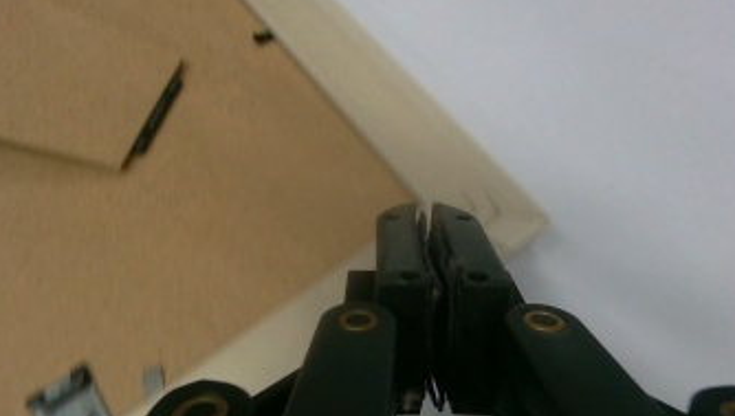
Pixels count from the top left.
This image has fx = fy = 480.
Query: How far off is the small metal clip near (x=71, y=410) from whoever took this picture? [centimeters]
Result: 9.5 cm.
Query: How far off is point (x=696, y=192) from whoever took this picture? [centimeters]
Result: 14.6 cm.
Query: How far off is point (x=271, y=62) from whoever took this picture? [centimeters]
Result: 15.1 cm.
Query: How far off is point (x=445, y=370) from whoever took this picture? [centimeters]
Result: 7.7 cm.
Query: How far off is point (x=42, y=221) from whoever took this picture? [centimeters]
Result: 11.7 cm.
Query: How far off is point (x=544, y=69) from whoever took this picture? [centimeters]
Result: 16.8 cm.
